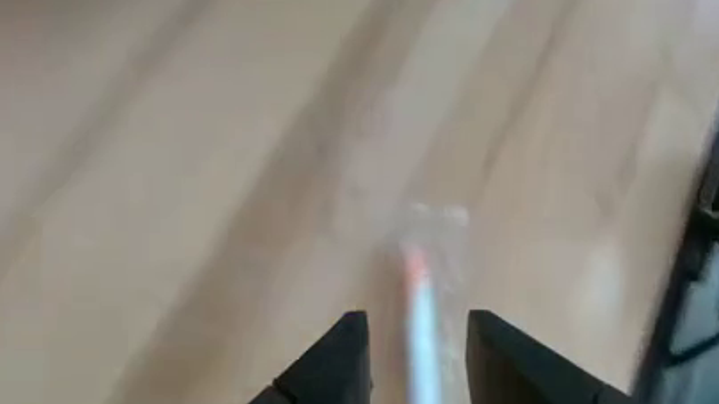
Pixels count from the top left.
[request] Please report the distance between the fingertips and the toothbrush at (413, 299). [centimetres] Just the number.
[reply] 8.5
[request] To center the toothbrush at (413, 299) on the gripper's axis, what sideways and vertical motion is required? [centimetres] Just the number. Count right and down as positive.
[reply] 0.7, 3.3
